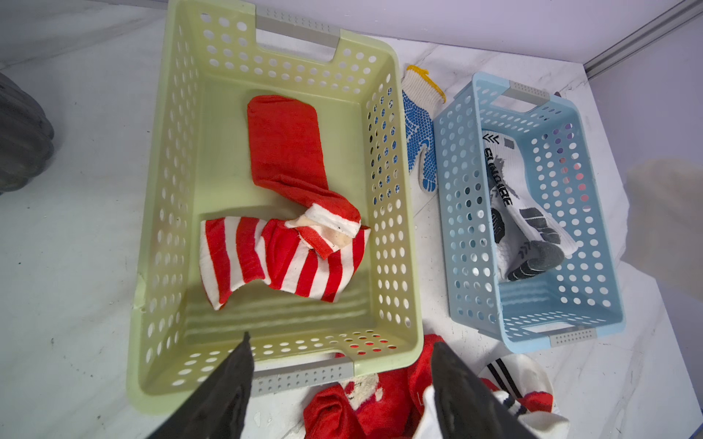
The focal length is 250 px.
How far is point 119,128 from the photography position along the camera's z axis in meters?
0.240

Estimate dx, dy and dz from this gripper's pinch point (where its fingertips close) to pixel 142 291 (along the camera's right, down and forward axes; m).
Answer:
(-0.129, -0.006, 0.061)

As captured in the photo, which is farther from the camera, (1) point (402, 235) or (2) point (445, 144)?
(2) point (445, 144)

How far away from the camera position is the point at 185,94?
0.221 m

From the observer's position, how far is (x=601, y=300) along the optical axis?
327 millimetres

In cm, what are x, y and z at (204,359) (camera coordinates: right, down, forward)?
(-11.4, 10.9, 19.9)

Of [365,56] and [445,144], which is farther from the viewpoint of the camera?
[445,144]

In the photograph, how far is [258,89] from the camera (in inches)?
11.46

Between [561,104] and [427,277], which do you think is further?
[561,104]

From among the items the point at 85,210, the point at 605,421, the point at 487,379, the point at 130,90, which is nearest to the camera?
the point at 85,210

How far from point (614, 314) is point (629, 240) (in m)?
0.298

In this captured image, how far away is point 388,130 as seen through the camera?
0.882 ft

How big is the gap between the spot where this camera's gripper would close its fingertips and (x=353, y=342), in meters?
0.151

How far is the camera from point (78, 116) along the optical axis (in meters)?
0.231

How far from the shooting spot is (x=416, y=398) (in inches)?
9.39

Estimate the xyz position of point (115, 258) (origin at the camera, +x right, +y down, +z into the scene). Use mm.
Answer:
(-207, 35, 221)

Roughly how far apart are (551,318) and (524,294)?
4.9 centimetres

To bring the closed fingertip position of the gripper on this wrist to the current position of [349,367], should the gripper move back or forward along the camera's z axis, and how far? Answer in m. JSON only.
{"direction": "forward", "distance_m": 0.094}

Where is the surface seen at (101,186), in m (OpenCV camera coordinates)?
(-0.225, -0.026, 0.227)

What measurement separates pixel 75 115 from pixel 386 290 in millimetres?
339

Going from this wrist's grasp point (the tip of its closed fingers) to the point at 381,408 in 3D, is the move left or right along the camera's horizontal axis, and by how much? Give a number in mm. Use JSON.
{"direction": "right", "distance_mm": 35}

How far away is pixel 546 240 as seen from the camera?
12.14 inches

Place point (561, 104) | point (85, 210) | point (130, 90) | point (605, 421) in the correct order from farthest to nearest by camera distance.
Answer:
point (605, 421) > point (561, 104) > point (130, 90) > point (85, 210)

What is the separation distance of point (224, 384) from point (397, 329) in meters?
0.199

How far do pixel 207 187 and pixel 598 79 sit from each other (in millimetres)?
865

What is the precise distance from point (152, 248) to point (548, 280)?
50.3 cm

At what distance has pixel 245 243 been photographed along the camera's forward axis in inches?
8.56
